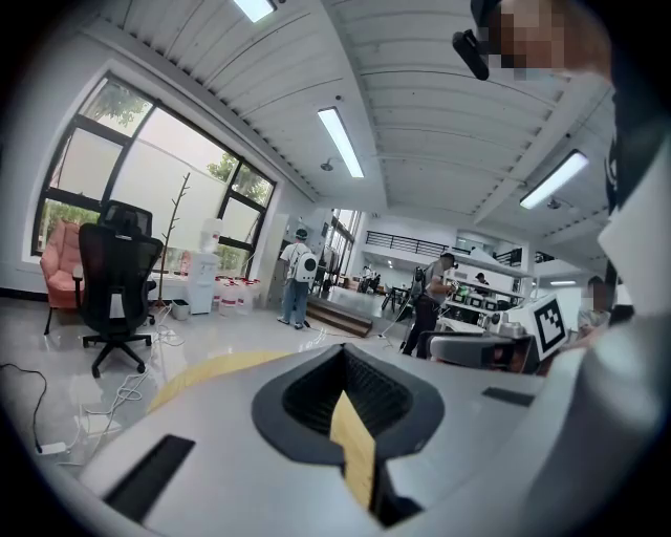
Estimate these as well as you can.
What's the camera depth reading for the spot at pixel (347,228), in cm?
approx. 514cm
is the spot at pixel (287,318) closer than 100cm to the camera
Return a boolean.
false
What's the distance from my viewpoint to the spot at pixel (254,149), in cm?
approx. 216cm
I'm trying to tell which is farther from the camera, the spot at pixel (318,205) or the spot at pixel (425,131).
the spot at pixel (318,205)
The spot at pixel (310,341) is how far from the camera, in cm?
approx. 213cm
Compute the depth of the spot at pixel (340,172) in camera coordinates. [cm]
approx. 281cm
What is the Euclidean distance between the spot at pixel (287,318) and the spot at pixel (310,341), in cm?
approx. 59cm
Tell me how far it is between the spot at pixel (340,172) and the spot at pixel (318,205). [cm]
approx. 144cm
